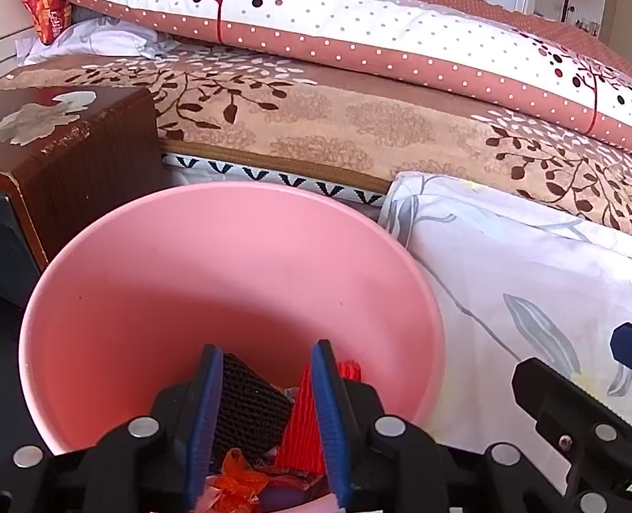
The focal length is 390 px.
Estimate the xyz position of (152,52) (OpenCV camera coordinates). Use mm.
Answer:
(-268, -350, 556)

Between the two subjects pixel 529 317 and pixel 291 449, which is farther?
pixel 291 449

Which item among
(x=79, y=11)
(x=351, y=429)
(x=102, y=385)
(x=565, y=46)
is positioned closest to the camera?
(x=351, y=429)

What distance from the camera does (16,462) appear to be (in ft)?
0.176

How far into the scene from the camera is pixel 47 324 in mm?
171

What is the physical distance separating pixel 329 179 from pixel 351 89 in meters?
0.176

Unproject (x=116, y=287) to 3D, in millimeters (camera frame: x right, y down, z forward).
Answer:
(-135, 22, 240)

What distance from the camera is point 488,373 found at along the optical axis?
0.700 ft

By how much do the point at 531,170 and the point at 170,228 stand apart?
1.287 ft

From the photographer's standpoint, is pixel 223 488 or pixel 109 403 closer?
pixel 109 403

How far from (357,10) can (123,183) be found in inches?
16.63

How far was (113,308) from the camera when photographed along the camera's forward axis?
0.240 metres

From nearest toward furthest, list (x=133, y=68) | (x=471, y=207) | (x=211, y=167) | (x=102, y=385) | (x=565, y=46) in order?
(x=102, y=385), (x=471, y=207), (x=211, y=167), (x=133, y=68), (x=565, y=46)

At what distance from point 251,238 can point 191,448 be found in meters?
0.218

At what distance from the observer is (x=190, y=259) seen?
281mm

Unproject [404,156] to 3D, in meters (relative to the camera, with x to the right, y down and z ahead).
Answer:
(0.094, -0.103, 0.390)

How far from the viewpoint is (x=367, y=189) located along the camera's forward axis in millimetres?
381

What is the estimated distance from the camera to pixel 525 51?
47.0cm

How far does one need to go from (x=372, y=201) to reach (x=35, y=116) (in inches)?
13.35

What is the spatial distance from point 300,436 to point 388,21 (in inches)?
21.30

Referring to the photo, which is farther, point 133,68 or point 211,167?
point 133,68

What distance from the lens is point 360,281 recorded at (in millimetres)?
262

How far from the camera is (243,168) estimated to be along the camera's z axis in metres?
0.399
